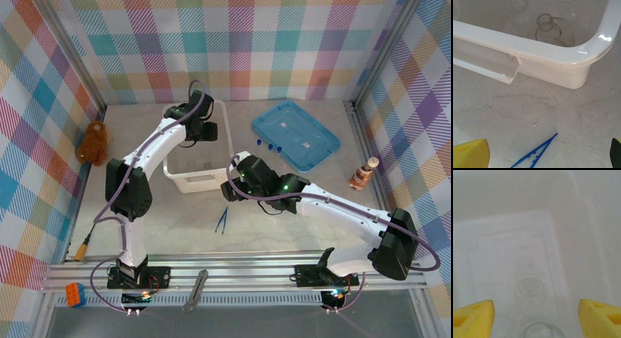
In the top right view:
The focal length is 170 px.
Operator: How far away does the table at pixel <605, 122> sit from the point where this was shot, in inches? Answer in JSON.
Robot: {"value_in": 10.0}
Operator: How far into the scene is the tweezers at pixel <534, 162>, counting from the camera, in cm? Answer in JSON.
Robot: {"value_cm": 26.2}
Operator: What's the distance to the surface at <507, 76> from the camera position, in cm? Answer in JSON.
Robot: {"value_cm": 15.0}
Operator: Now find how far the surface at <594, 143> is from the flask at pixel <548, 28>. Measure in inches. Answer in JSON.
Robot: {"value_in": 7.1}
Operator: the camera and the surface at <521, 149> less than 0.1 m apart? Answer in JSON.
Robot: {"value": false}
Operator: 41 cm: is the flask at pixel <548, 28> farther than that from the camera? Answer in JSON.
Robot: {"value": false}
